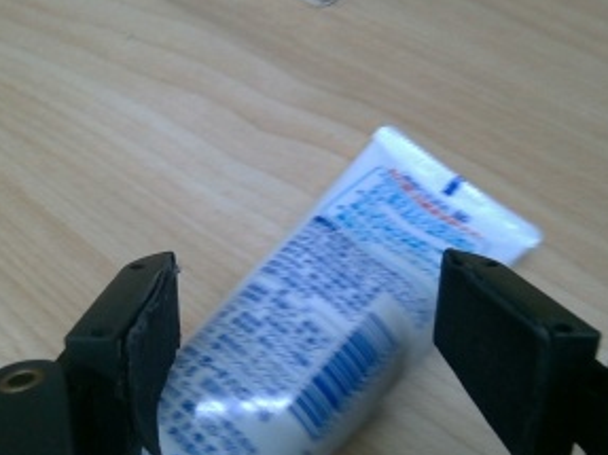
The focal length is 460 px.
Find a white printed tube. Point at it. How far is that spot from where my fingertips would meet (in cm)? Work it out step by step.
Where the fingertips would meet: pixel (306, 276), depth ~ 11.2 cm
White printed tube: pixel (284, 371), depth ~ 11.7 cm
Forward = object depth - fingertip depth = 11.7 - 11.2 = 0.5 cm
Right of the fingertips ~ -0.5 cm
Down from the fingertips ~ 2.4 cm
Straight-line distance = sqrt(forward**2 + right**2 + down**2) = sqrt(0.5**2 + (-0.5)**2 + 2.4**2) = 2.5 cm
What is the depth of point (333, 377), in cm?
11.8
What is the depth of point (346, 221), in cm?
14.8
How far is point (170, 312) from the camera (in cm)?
9.2
